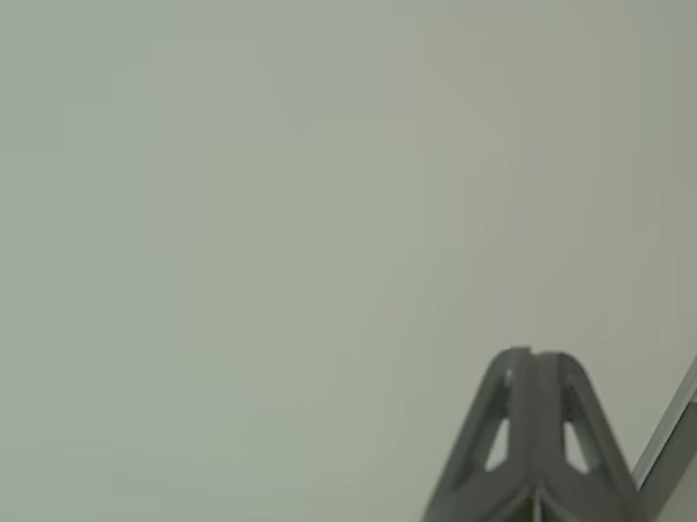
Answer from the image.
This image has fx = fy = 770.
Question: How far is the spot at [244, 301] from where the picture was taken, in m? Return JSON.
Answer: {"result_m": 0.717}

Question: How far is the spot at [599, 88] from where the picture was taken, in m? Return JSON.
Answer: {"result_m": 0.603}

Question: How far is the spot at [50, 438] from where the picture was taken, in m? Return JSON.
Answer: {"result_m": 0.797}

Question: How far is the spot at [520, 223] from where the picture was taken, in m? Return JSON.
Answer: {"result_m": 0.667}

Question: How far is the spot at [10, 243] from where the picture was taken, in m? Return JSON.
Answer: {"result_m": 0.688}

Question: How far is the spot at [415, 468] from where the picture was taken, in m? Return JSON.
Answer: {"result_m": 0.819}

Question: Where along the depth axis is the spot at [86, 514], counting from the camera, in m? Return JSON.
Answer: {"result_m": 0.854}

